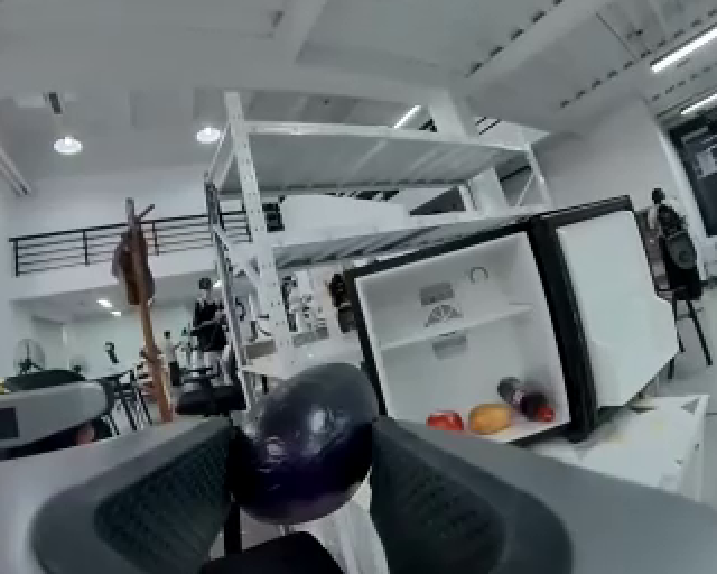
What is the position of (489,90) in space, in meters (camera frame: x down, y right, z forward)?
(-1.954, 1.401, 3.092)

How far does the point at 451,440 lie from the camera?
0.096 metres

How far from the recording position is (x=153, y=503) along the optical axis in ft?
0.221

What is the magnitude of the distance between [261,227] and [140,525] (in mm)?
1007

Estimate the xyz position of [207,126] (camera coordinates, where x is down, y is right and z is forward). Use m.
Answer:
(-2.748, -2.548, 5.020)

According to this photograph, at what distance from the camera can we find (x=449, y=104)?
2.512 m

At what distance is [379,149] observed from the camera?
5.041 feet

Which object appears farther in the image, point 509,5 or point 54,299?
point 54,299

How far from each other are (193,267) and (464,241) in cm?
627.3

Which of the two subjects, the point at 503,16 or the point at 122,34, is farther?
the point at 503,16

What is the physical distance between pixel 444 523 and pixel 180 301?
7125 mm

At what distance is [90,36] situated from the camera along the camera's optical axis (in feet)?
3.864

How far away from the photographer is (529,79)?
9.971ft

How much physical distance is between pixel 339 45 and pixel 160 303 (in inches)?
230.78

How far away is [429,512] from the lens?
87 mm

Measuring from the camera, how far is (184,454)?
0.269ft

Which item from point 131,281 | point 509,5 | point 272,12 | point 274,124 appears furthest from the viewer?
point 509,5

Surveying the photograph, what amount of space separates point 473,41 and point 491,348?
2620 millimetres

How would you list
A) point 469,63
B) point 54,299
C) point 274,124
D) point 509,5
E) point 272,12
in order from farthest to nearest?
1. point 54,299
2. point 469,63
3. point 509,5
4. point 272,12
5. point 274,124

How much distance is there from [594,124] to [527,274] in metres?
5.115

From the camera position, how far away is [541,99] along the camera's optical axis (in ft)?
11.581

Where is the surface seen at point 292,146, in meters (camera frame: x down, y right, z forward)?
(-0.563, -0.256, 1.266)

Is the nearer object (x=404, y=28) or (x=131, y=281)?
(x=131, y=281)
